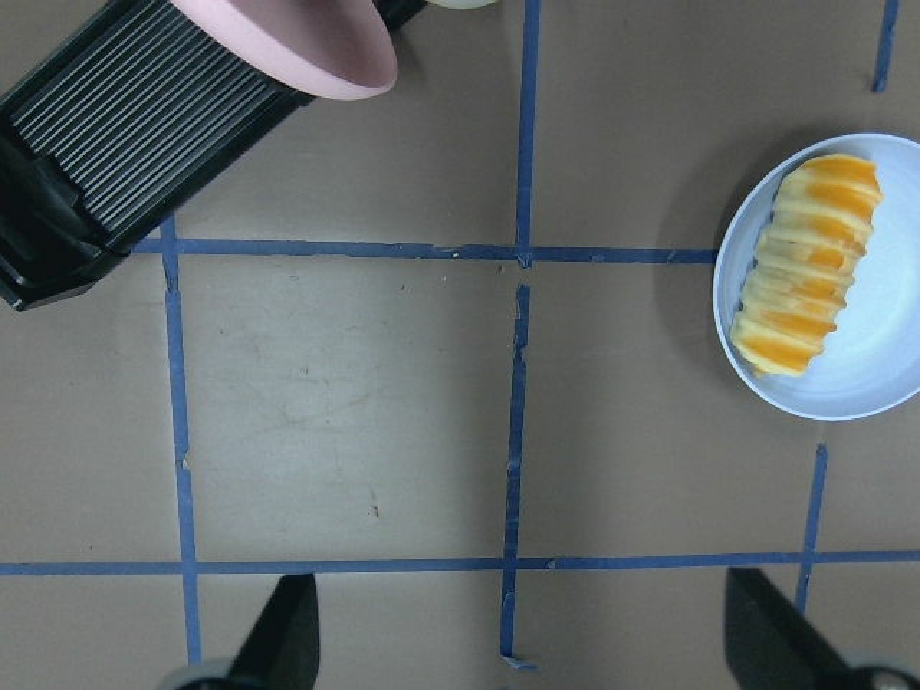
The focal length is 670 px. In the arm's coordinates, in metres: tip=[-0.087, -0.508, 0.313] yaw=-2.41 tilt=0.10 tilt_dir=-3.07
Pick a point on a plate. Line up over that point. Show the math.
Plate: pixel (867, 367)
Spot straight below the gripper: (448, 350)
Gap right in the image ≈ 0.314 m
Gap up in the image ≈ -0.023 m
Image right, in the arm's axes = (cos(yaw), sin(yaw)) = (cos(-2.41), sin(-2.41)) = (-0.744, -0.668)
Image up, in the arm's axes = (-sin(yaw), cos(yaw)) = (0.668, -0.744)
Move = gap right × image right + gap up × image up = 0.314 × (-0.744, -0.668) + (-0.023) × (0.668, -0.744) = (-0.249, -0.193) m
New position = tip + move = (-0.087, -0.508) + (-0.249, -0.193) = (-0.336, -0.701) m
Length of the move = √((-0.249)² + (-0.193)²) = 0.315 m
Lined up before the move (within 0.02 m)? 0.315 ≥ 0.02, so no
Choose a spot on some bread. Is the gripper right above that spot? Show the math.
Bread: pixel (810, 252)
Spot straight below the gripper: (448, 350)
Gap right in the image ≈ 0.237 m
Gap up in the image ≈ 0.066 m
Image right, in the arm's axes = (cos(yaw), sin(yaw)) = (cos(-2.41), sin(-2.41)) = (-0.744, -0.668)
Image up, in the arm's axes = (-sin(yaw), cos(yaw)) = (0.668, -0.744)
Move = gap right × image right + gap up × image up = 0.237 × (-0.744, -0.668) + 0.066 × (0.668, -0.744) = (-0.132, -0.207) m
New position = tip + move = (-0.087, -0.508) + (-0.132, -0.207) = (-0.219, -0.715) m
Length of the move = √((-0.132)² + (-0.207)²) = 0.246 m
Lined up (within 0.02 m)? 0.246 ≥ 0.02, so no
